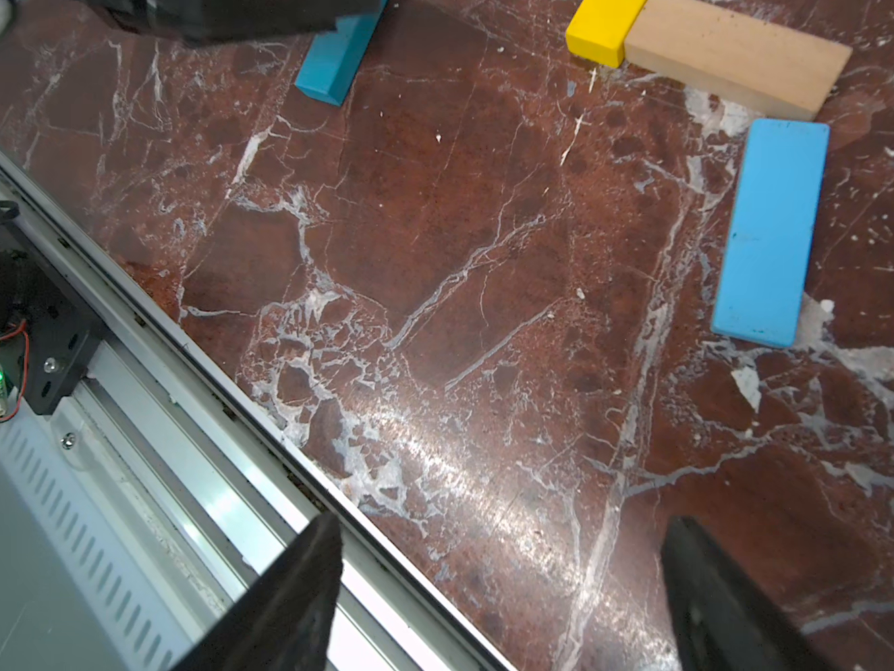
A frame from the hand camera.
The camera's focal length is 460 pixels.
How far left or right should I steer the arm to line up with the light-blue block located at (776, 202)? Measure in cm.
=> Right 11.2 cm
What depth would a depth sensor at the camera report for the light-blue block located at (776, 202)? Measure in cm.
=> 18.6 cm
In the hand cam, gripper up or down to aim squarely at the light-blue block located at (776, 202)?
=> Up
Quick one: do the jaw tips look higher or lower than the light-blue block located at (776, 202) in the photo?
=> Lower
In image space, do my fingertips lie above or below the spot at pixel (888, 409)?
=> Below
